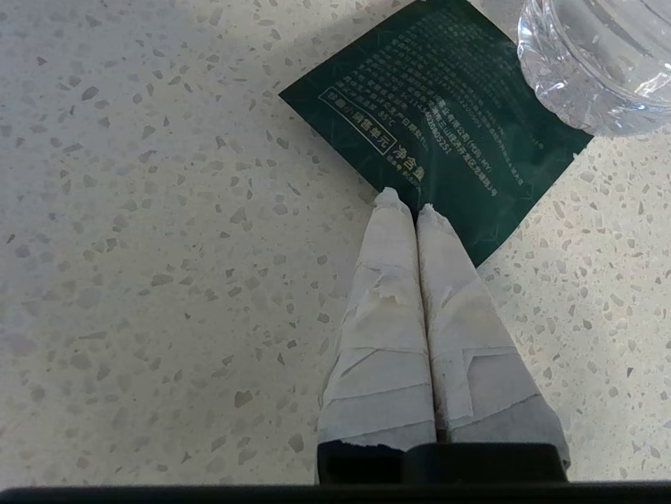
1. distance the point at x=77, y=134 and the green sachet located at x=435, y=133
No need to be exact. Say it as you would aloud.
Ninety-six millimetres.
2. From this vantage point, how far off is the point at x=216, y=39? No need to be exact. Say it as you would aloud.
One hundred thirty-five millimetres.
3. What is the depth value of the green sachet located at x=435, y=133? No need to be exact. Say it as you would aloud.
One hundred thirty millimetres.
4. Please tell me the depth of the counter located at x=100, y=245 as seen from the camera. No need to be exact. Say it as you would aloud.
One hundred fourteen millimetres.
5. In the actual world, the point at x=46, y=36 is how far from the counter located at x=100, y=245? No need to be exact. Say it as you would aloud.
Sixty-one millimetres.
